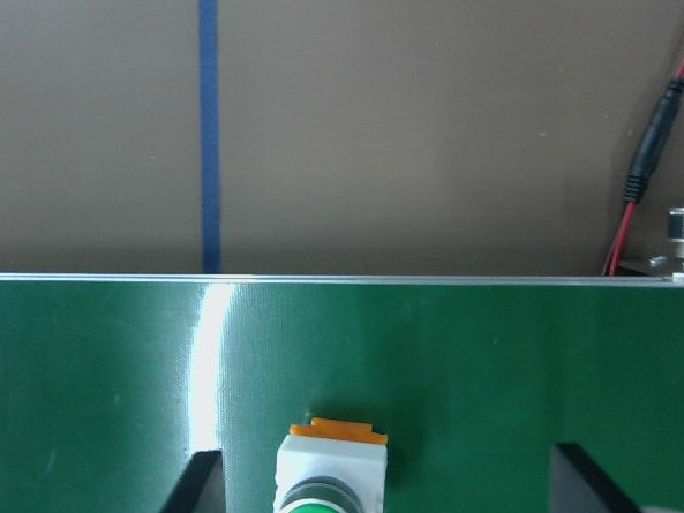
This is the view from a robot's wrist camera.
- The surface at (248,205) — depth?
[1] 43.3 cm [2] 28.3 cm
- [2] 28.3 cm
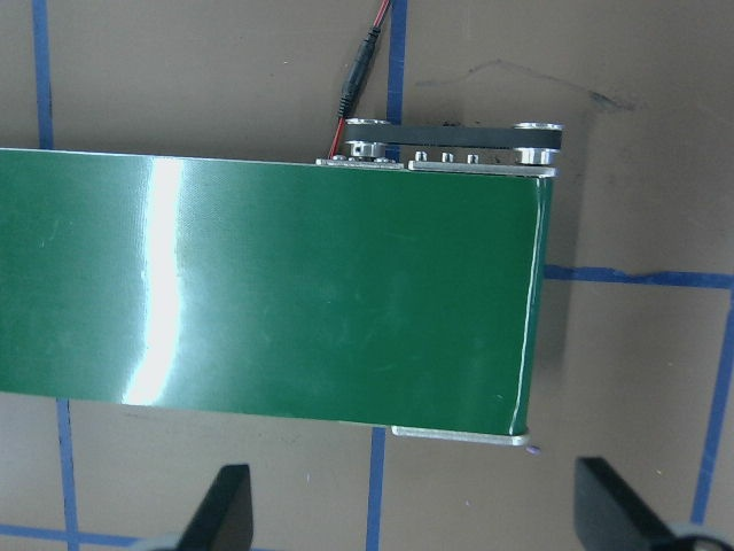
- The surface at (201,183) — depth?
[1] 60.3 cm [2] 30.0 cm
- [2] 30.0 cm
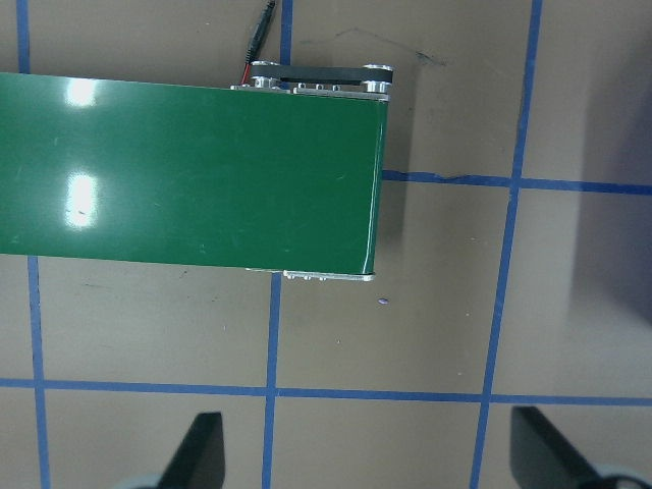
- The surface at (19,422) — depth?
[1] 50.6 cm [2] 139.3 cm [3] 231.1 cm [4] 83.9 cm
- [1] 50.6 cm
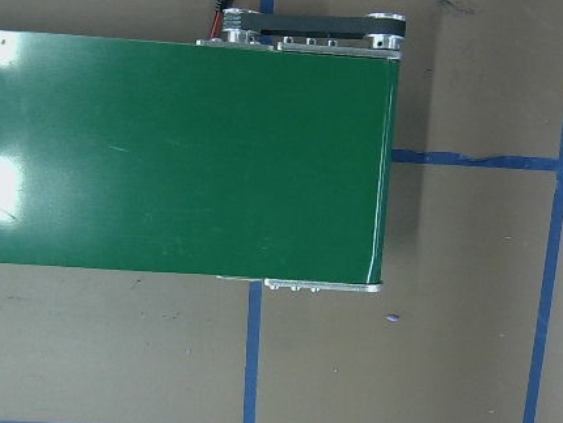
- The surface at (134,282) — depth?
[1] 48.8 cm [2] 31.4 cm [3] 118.3 cm [4] 76.0 cm
- [1] 48.8 cm
